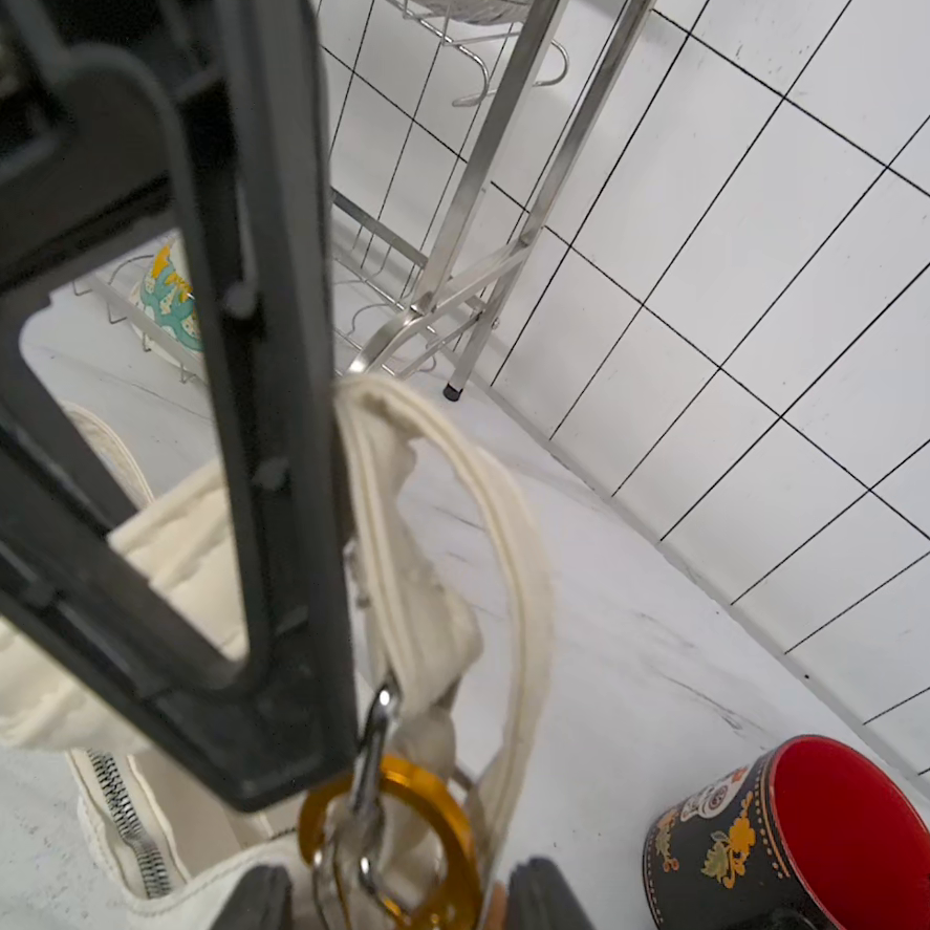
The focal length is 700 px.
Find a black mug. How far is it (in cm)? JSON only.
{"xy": [816, 926], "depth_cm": 32.3}
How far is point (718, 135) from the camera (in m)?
0.487
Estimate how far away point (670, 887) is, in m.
0.395
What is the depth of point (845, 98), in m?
0.433
